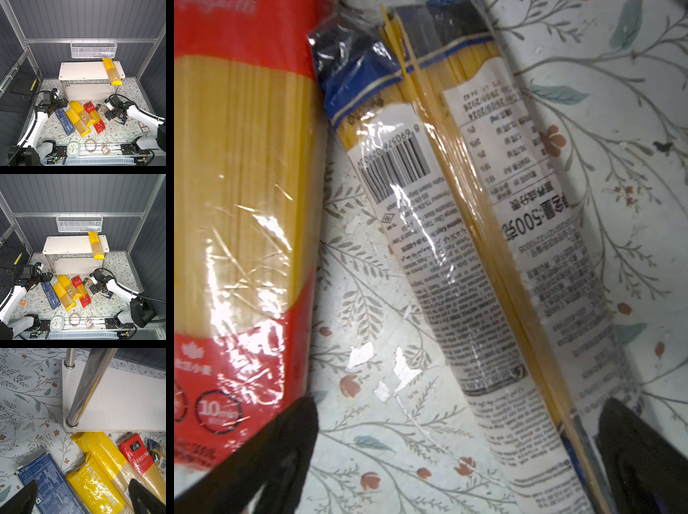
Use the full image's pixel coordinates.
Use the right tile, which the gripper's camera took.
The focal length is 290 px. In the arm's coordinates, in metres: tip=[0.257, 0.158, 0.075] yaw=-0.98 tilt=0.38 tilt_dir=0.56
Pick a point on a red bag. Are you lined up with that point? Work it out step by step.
Red bag: at (226, 178)
Going straight down, the gripper lands at: (454, 354)
Gap right in the picture ≈ -0.096 m
Gap up in the picture ≈ 0.076 m
Picture right, in the arm's axes = (cos(yaw), sin(yaw)) = (cos(-0.98), sin(-0.98)) = (0.557, -0.830)
Picture up, in the arm's axes = (-sin(yaw), cos(yaw)) = (0.830, 0.557)
Move = gap right × picture right + gap up × picture up = -0.096 × (0.557, -0.830) + 0.076 × (0.830, 0.557) = (0.010, 0.122) m
Goal = tip + move = (0.257, 0.158) + (0.010, 0.122) = (0.267, 0.280) m
Distance to move = √(0.010² + 0.122²) = 0.122 m
Lined up (within 0.02 m)? 0.122 ≥ 0.02, so no
